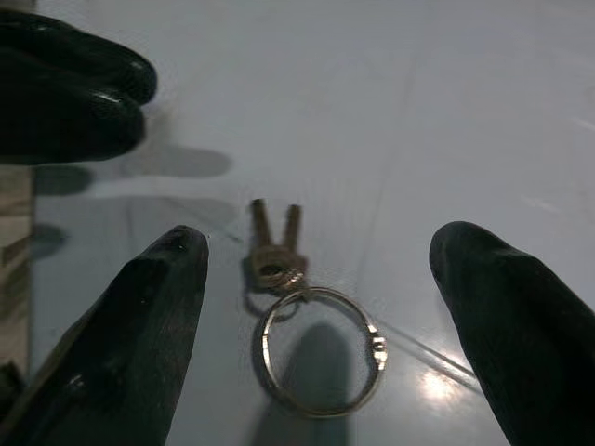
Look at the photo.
Give the depth of point (273, 201) relative to the camera.
15.3 centimetres
What depth would a depth sensor at the camera report for point (150, 171)?
15.4 centimetres
Is it the case that point (483, 337) lies farther from the camera than point (227, 186)?
Nope
Give an estimate of the distance between point (505, 357) and point (150, 171).
13.6 centimetres
Is the gap between the camera and point (427, 110) smaller than 8.3 centimetres?
Nope
Depth estimate for point (178, 342), please.
7.7 centimetres
Estimate depth: point (505, 357).
7.0 centimetres
How far is point (483, 337) away from point (178, 342)?
6.2 centimetres
